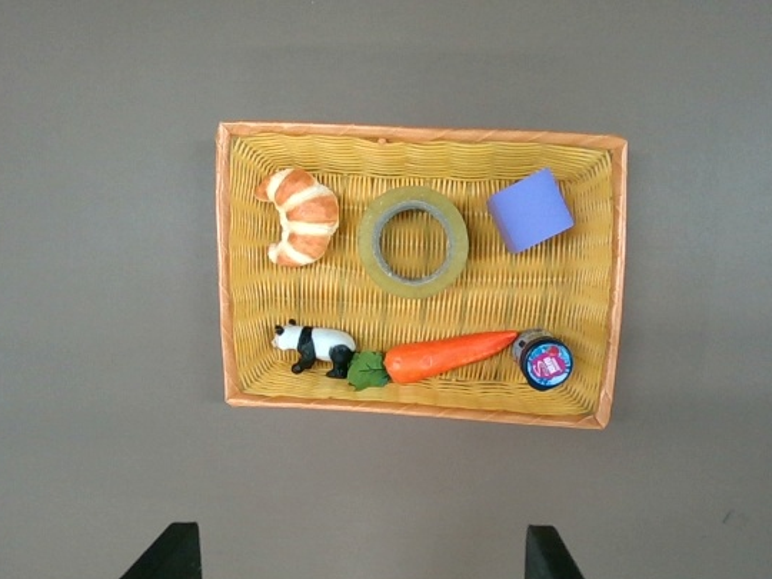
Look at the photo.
**Question:** Suppose a haze effect is added that grows stronger toward the bottom of the picture; which of the tape or the carrot looks hazier?
[1] the carrot
[2] the tape
**Answer:** [1]

**Question:** Would someone who claims the basket at pixel column 559, row 286 lies right of the image centre be mistaken?
[1] no
[2] yes
**Answer:** [1]

**Question:** If the basket at pixel column 559, row 286 were pushed sideways toward the image's nearest edge, would it go right or left?
[1] left
[2] right
**Answer:** [2]

**Question:** If both sat the same distance from one lamp, which of the basket at pixel column 559, row 286 or the tape would cast the larger shadow?
[1] the basket
[2] the tape
**Answer:** [1]

